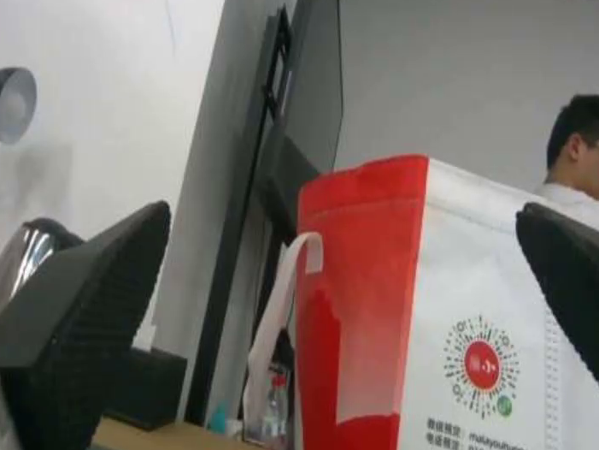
[INFO] farther of the boxy white-and-red takeout bag at (443, 335) and the spot at (554, 56): the spot at (554, 56)
[INFO] viewer distance to the steel kettle at (25, 258): 0.82m
[INFO] the spot at (199, 8) camera range: 0.98m
